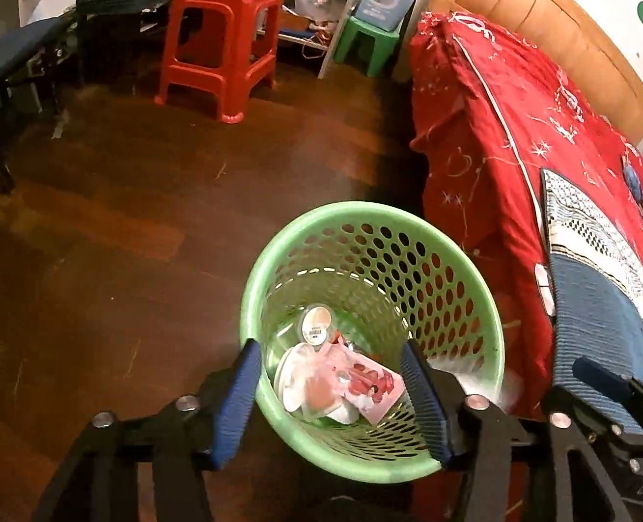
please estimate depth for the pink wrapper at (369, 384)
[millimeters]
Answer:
Close to 385 millimeters.
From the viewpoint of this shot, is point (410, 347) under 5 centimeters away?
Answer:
no
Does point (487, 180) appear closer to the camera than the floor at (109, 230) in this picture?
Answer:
yes
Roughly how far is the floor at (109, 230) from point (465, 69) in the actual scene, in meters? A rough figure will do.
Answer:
roughly 0.97 meters
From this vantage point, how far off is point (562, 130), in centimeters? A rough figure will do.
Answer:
It's about 53 centimeters away.
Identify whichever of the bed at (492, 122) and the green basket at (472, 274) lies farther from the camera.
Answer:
That would be the bed.
